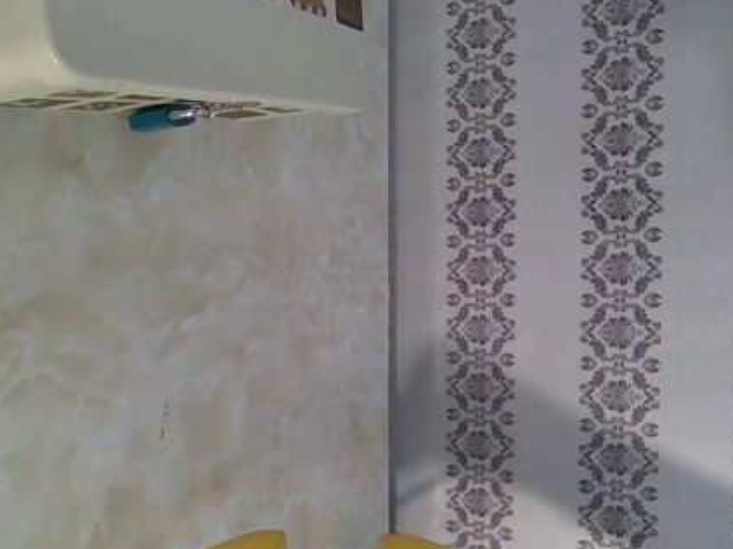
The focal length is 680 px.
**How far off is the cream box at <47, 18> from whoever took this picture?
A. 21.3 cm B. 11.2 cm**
A

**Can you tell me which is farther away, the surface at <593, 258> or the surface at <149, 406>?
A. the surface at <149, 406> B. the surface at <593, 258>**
B

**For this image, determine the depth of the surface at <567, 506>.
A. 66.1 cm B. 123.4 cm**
A

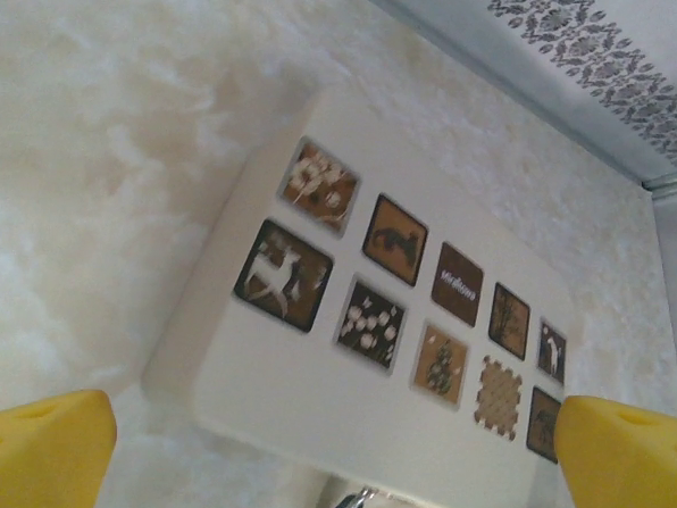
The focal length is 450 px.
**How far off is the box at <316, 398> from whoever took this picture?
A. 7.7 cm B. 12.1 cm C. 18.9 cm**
C

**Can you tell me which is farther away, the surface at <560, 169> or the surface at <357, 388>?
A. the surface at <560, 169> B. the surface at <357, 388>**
A

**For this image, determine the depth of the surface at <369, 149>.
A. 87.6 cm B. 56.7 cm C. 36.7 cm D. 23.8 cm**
D

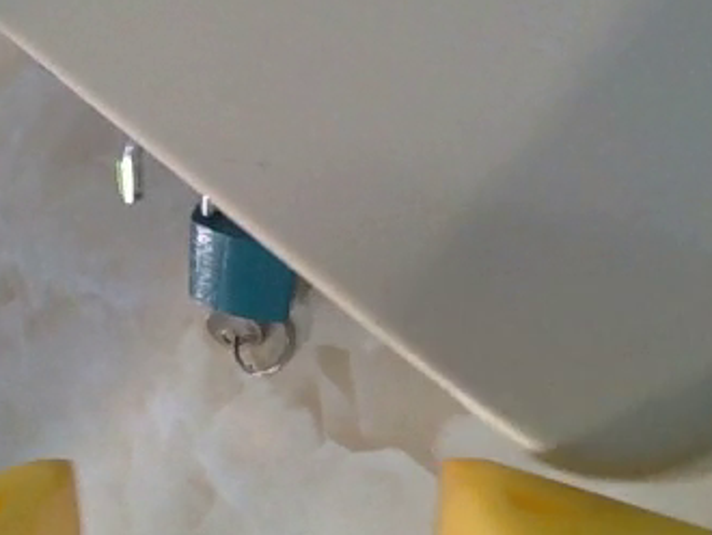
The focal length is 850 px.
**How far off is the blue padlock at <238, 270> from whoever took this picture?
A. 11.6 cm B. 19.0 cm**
B

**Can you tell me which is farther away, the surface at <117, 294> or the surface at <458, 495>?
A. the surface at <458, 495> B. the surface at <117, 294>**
B

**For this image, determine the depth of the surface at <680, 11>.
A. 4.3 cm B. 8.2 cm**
B

